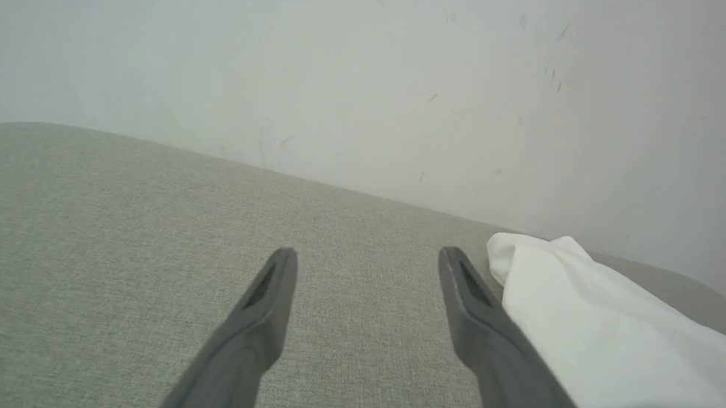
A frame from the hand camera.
How do the spot at pixel (x=499, y=60) and the spot at pixel (x=378, y=270) compare, which is closer to the camera? Tell me briefly. Looks like the spot at pixel (x=378, y=270).
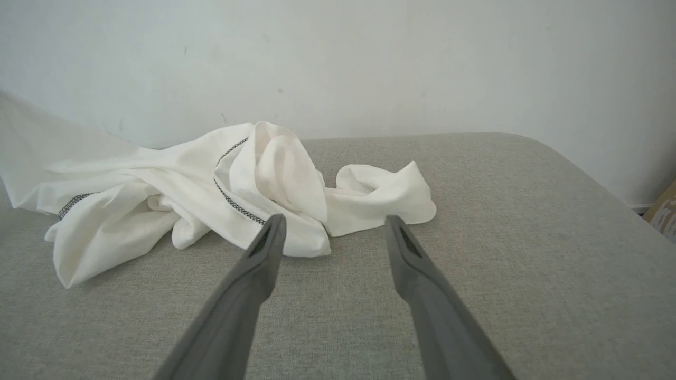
How do the spot at pixel (x=371, y=321) and the spot at pixel (x=335, y=202) compare, which is closer to the camera? Tell me briefly. Looks like the spot at pixel (x=371, y=321).
